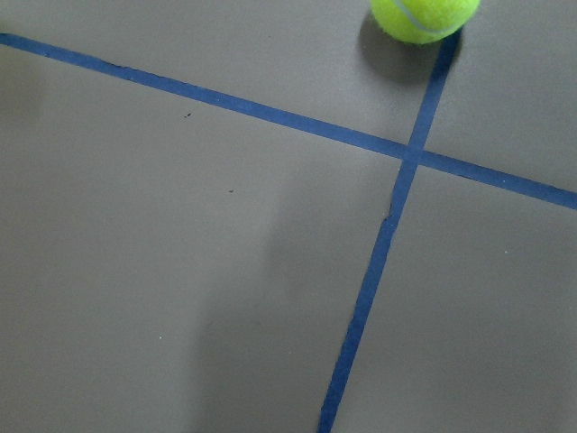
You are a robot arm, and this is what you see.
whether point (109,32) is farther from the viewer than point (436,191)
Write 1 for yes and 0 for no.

1

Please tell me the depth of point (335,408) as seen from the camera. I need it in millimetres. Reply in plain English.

268 millimeters or so.

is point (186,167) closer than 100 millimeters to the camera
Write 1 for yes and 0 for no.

0

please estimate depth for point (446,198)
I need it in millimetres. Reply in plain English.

The camera is 270 millimeters from point (446,198).

